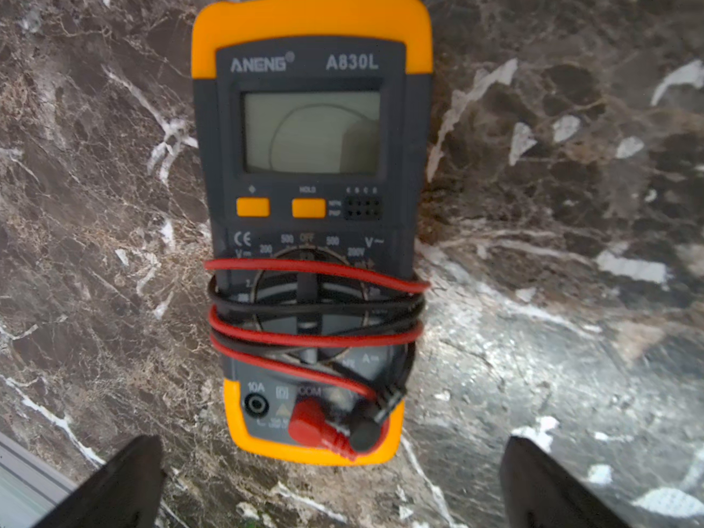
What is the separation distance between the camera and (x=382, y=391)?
4.50 inches

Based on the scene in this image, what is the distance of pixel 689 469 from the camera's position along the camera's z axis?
134 millimetres

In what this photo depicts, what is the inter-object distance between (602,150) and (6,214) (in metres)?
0.323

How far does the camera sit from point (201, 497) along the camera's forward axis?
0.775 feet

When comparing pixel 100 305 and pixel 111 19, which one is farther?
pixel 100 305

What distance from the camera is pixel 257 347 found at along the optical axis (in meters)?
0.111

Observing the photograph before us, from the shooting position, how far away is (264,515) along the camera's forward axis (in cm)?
21.9

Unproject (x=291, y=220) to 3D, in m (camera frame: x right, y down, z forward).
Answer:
(-0.018, -0.012, 0.107)

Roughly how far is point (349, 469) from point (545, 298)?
4.82 inches

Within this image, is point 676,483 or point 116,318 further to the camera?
point 116,318

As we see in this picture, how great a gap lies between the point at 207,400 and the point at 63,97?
173 millimetres

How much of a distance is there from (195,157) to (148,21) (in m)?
0.057

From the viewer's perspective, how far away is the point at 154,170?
0.172 meters

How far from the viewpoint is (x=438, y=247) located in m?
0.138

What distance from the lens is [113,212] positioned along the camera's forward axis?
189 millimetres

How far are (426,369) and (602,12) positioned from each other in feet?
0.411

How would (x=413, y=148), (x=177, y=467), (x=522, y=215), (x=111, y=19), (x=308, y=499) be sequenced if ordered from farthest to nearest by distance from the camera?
(x=177, y=467)
(x=308, y=499)
(x=111, y=19)
(x=522, y=215)
(x=413, y=148)

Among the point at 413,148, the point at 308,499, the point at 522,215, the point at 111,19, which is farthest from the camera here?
the point at 308,499

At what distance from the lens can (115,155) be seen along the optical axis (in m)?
0.177

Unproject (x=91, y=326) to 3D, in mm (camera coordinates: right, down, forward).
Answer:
(-169, 38, 225)

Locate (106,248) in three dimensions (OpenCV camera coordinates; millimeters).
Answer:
(-142, -8, 199)

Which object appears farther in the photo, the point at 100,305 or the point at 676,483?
the point at 100,305

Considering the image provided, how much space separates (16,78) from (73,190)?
0.064 m
